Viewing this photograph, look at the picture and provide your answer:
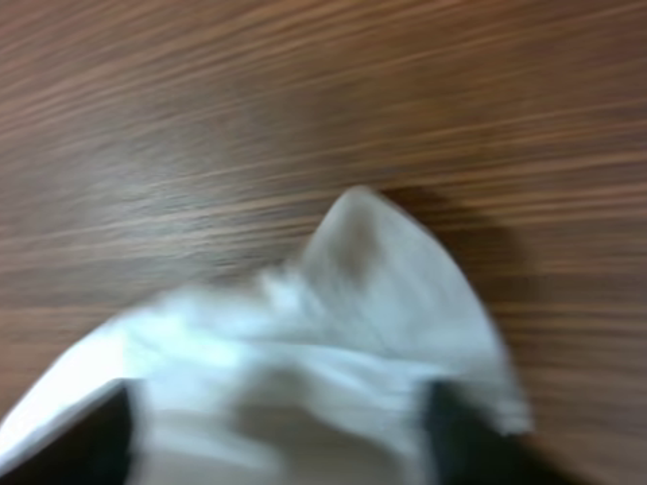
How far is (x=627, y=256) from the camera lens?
0.09 meters

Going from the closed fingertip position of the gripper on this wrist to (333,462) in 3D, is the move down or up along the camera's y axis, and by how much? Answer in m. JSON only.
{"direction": "down", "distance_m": 0.018}

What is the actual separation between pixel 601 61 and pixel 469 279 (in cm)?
4.7

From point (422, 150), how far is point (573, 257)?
3.6 cm

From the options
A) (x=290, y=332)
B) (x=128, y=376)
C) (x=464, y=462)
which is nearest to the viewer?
(x=464, y=462)

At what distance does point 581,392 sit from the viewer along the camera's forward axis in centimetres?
9.1

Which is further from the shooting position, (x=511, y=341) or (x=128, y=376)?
(x=128, y=376)

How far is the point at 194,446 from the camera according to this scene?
0.12 m

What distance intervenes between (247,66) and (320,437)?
0.297 feet

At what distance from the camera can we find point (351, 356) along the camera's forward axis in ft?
0.32

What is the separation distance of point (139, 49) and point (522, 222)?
10.3 cm

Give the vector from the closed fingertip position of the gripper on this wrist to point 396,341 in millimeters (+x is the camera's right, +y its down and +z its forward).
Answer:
(23, -13, 1)

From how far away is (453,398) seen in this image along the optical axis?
0.09 m

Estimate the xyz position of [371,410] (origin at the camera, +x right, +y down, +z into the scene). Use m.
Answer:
(0.011, 0.038, 0.100)

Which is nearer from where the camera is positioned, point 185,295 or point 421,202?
point 421,202

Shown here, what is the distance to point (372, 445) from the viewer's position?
0.10 metres

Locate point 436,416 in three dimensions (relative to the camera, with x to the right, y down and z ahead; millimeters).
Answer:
(23, 36, 92)

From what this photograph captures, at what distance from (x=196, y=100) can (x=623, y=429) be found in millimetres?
118

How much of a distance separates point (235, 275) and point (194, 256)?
13 millimetres

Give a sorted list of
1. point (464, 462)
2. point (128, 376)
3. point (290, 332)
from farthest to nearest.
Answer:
1. point (128, 376)
2. point (290, 332)
3. point (464, 462)

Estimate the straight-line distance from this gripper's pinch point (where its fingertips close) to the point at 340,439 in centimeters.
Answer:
1.9

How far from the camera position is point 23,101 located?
128 millimetres

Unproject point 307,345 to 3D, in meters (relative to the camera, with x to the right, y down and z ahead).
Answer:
(-0.004, 0.024, 0.100)

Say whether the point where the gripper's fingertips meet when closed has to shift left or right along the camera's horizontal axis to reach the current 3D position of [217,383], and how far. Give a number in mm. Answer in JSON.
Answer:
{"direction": "left", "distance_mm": 20}

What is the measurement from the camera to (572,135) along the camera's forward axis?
0.09 meters

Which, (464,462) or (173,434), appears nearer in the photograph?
(464,462)

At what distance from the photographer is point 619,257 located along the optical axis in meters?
0.09
